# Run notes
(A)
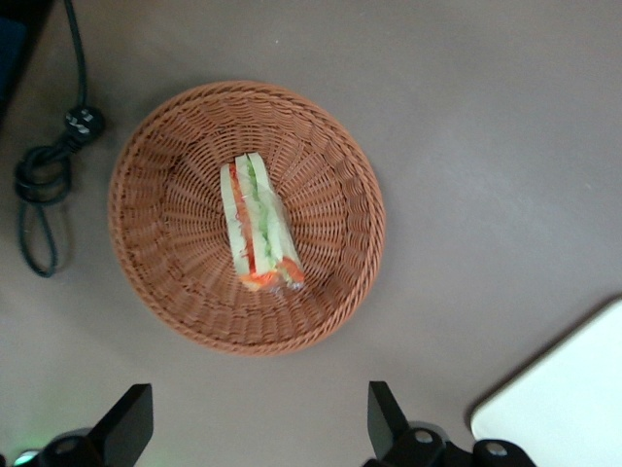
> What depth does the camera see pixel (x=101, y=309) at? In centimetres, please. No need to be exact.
49 cm.
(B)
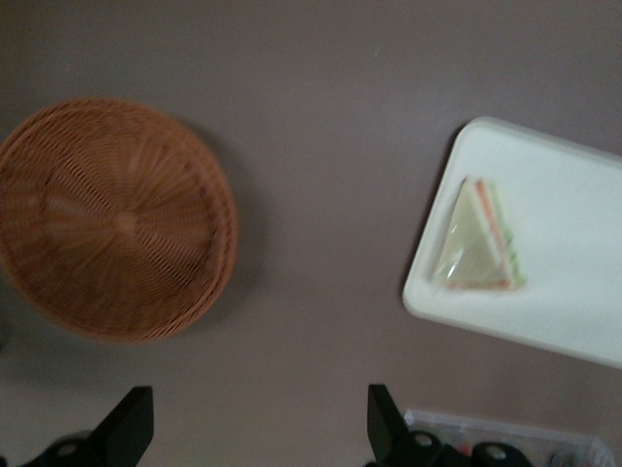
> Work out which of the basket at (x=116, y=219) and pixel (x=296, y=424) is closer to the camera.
The basket at (x=116, y=219).
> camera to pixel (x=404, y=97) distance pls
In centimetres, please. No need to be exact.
46 cm.
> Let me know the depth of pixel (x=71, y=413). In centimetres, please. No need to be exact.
54 cm.
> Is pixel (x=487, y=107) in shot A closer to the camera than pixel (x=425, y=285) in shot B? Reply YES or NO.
YES.
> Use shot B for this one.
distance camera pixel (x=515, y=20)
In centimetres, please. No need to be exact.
45 cm.
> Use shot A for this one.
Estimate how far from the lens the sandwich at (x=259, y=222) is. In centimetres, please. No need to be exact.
38 cm.
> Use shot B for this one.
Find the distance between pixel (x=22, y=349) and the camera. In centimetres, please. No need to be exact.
51 cm.
